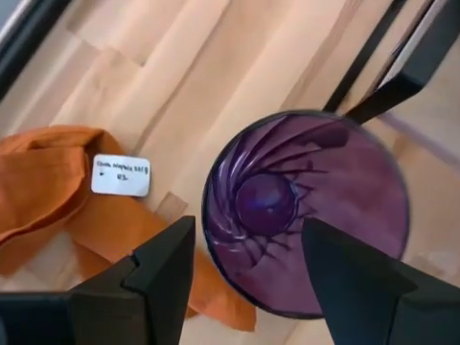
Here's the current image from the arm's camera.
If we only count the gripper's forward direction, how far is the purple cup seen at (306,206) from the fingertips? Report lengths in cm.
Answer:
That'd be 3.4 cm.
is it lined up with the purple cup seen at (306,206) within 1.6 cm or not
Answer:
nope
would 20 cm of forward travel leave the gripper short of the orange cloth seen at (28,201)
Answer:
nope
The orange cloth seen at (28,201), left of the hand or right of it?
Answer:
From what I can see, left.
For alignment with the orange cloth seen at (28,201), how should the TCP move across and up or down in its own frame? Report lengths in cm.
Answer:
Move 17.2 cm left and 5.2 cm down.
